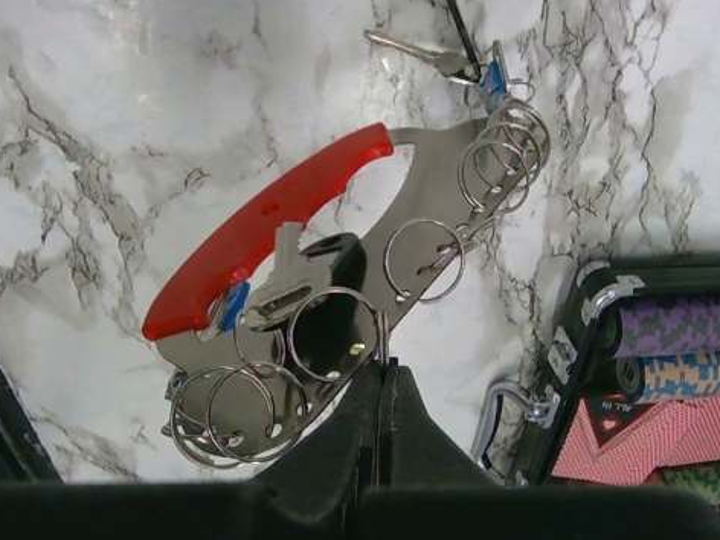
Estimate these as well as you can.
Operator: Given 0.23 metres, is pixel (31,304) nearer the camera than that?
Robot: No.
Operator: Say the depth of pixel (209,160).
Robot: 0.280 metres.
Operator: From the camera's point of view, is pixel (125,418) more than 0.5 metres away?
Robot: No.
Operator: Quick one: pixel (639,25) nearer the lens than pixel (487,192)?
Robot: No.
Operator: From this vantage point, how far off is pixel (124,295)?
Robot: 0.324 metres.
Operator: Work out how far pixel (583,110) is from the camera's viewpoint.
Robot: 0.280 metres.
